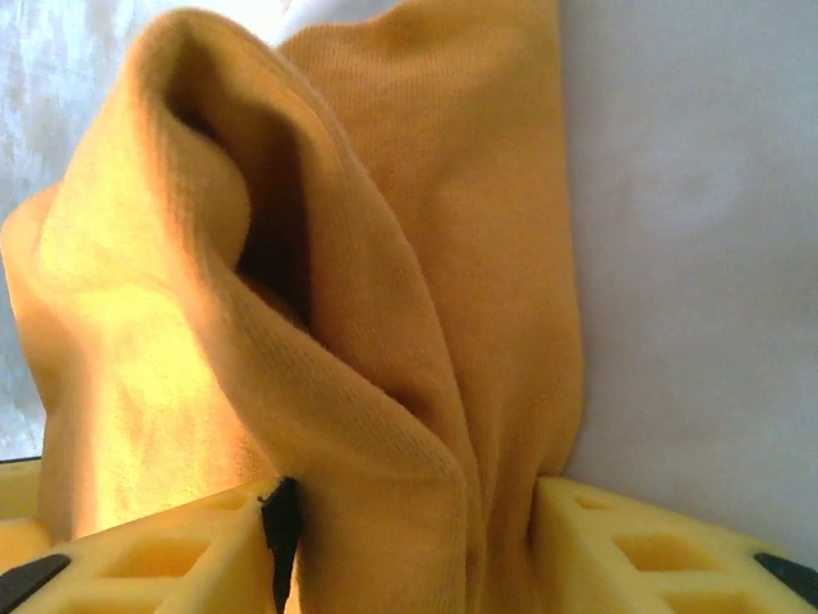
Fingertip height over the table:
18 millimetres
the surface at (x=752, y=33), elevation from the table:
0 millimetres
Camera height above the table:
88 millimetres
